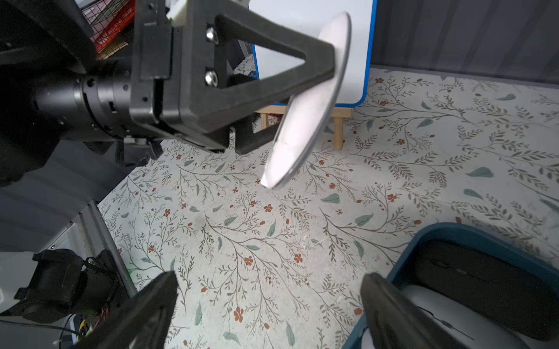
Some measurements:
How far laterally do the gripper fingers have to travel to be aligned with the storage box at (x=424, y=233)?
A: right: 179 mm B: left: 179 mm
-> A
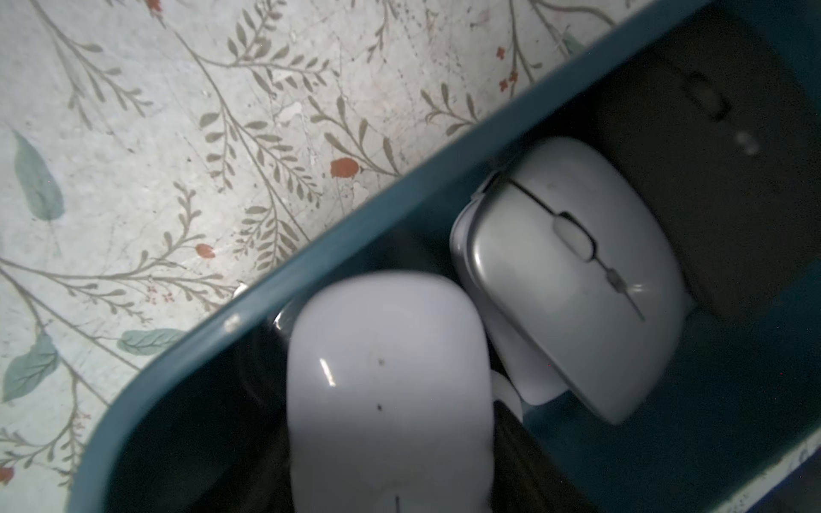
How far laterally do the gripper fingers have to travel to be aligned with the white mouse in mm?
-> left: 3 mm
